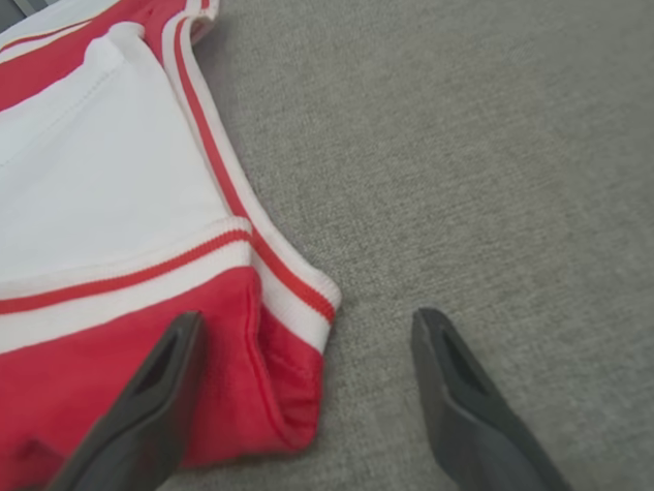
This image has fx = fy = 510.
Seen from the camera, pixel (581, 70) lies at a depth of 5.5 inches.
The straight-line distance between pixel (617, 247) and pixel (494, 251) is 0.9 inches.
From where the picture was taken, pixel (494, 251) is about 4.5 inches away.
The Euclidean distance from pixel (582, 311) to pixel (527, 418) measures 1.0 inches.
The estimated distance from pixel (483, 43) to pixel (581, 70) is 1.2 inches.
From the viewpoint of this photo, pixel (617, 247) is 4.2 inches away.
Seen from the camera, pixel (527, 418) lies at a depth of 3.6 inches.
